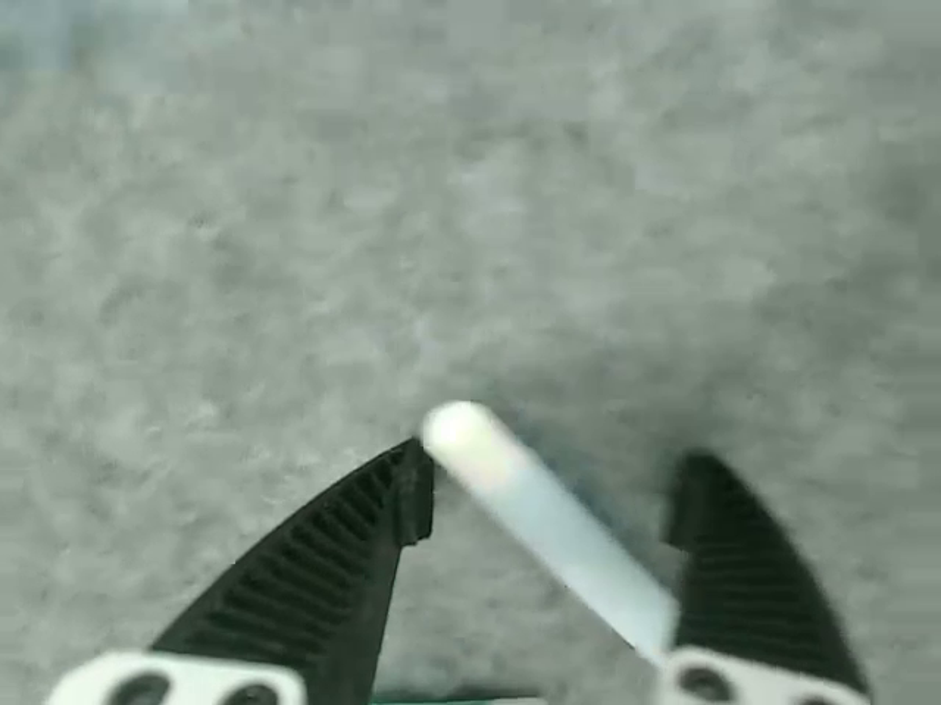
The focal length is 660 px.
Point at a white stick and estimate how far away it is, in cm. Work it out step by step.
Pixel: (547, 526)
Edges: (531, 551), (581, 502)
Apparent span = sqrt((581 - 531)^2 + (551 - 502)^2) = 70 px
Actual span ≈ 1.3 cm
Depth = focal length * actual span / apparent span = 660 * 1.3 / 70 = 12.3 cm
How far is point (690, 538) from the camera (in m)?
0.102
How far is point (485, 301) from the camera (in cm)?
10.6
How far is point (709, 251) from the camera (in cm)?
10.1
